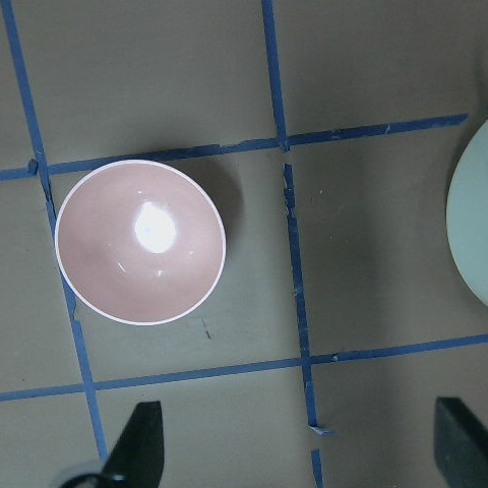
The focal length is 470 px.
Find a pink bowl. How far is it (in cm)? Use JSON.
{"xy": [141, 246], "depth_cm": 47.3}
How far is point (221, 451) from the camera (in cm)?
53.4
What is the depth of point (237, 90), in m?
0.45
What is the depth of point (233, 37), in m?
0.44
